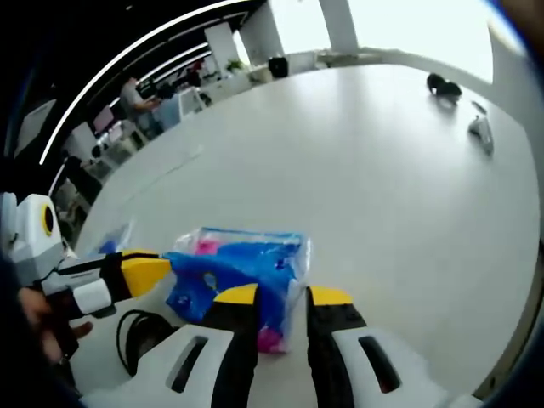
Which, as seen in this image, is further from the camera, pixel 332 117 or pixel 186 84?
pixel 186 84

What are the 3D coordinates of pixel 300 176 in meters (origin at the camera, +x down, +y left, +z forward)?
(-0.040, -0.026, 0.230)

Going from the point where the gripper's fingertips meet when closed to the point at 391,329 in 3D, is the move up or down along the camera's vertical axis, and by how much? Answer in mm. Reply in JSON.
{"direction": "down", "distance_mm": 39}

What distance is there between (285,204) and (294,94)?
0.466 m

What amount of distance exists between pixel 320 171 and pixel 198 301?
0.205 meters

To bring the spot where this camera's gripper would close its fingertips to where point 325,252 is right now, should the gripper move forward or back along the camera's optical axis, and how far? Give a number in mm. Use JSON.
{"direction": "forward", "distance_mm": 28}

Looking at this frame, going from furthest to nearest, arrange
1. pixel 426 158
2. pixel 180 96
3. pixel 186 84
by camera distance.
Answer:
pixel 186 84, pixel 180 96, pixel 426 158

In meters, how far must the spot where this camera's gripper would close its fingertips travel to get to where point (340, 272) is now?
0.041

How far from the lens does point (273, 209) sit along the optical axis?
204 mm

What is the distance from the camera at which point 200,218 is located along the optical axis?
228 mm

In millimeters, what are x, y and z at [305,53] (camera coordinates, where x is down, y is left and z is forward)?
(-1875, -308, 1593)

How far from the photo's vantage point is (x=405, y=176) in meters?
0.185

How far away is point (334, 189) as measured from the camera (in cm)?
20.1

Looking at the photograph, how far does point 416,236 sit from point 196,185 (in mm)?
319

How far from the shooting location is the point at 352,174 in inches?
8.23

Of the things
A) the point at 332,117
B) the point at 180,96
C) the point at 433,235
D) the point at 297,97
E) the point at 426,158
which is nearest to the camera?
the point at 433,235

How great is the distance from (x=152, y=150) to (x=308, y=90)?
65.2 centimetres

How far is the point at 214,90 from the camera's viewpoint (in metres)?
2.321

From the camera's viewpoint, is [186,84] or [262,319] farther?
[186,84]

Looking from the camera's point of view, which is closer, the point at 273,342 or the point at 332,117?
the point at 273,342

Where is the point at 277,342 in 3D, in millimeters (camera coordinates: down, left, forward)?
(99, 2, 105)

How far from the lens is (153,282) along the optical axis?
0.112m

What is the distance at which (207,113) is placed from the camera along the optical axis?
2.134ft

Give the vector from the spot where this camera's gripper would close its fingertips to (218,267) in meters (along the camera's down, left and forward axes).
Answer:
(-0.007, 0.062, 0.006)

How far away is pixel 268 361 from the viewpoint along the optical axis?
103 mm

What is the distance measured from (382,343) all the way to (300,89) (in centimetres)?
67.3

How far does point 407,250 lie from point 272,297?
0.410 ft
